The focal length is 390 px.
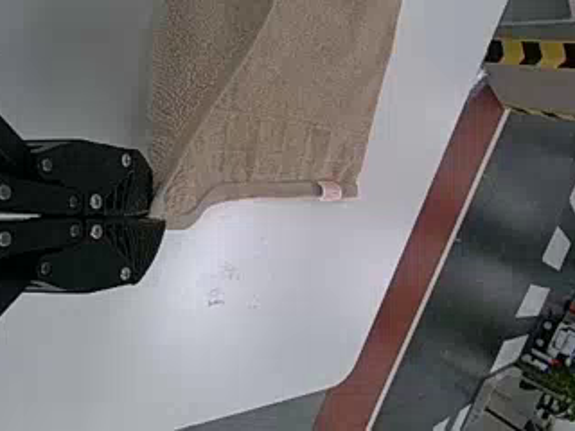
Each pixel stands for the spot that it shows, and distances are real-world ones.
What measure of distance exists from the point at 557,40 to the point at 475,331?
135.43 inches

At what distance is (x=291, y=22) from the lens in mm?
302

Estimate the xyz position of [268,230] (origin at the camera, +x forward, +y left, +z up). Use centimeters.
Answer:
(38.0, 1.8, -1.5)

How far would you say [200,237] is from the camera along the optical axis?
0.329m

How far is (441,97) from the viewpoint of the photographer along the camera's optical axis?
0.512 m

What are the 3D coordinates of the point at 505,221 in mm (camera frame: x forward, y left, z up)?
(3750, -2132, -61)

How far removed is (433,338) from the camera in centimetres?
345.7

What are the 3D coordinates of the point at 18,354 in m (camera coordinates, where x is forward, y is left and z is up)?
(0.263, 0.180, -0.093)

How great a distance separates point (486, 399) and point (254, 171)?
264.96 inches

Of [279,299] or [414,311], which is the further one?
[414,311]

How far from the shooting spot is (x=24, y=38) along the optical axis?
8.46 inches

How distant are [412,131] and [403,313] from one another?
8.234 ft

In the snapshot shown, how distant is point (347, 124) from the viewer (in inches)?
15.08

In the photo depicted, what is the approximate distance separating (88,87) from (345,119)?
0.226 meters

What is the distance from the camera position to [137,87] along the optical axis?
0.262 meters

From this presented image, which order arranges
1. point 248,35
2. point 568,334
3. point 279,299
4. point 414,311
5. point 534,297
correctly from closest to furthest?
point 248,35
point 279,299
point 414,311
point 534,297
point 568,334

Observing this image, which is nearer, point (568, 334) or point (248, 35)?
point (248, 35)

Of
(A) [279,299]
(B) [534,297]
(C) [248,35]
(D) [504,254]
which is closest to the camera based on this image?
(C) [248,35]

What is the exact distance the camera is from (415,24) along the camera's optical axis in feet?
1.408

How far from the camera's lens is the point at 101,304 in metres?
0.290

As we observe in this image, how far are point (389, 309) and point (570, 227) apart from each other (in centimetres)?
558.9

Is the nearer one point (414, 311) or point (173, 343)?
point (173, 343)

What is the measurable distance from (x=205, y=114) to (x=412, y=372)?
3.590 m
